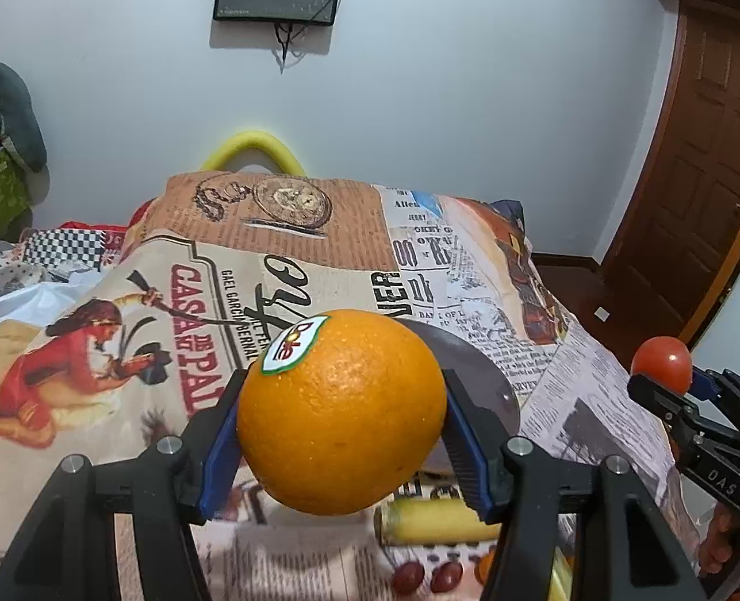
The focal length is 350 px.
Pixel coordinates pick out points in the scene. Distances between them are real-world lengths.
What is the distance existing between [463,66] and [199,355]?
1350 mm

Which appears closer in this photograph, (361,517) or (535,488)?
(535,488)

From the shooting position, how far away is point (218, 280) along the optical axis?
384 millimetres

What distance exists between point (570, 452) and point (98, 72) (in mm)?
1547

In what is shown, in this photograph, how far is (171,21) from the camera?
745mm

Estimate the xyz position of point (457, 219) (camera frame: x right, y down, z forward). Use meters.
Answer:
(0.151, -0.138, 0.585)

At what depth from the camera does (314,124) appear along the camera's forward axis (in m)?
1.15

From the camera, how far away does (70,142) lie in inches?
33.94

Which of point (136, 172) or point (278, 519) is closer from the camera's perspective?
point (278, 519)

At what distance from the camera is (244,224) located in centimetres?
45.3

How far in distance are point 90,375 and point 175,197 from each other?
33.0 cm

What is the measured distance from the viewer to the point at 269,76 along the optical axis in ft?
3.24

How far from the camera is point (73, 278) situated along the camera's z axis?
48.6 cm

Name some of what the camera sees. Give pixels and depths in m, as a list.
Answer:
- large orange (341, 412): 0.077 m
- banana (438, 521): 0.205 m
- plate (467, 369): 0.353 m

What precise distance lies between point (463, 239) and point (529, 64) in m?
1.19

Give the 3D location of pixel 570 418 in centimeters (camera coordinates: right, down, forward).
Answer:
(22.1, 13.1, 32.9)

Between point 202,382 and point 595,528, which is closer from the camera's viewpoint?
point 595,528

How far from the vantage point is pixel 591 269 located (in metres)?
2.02
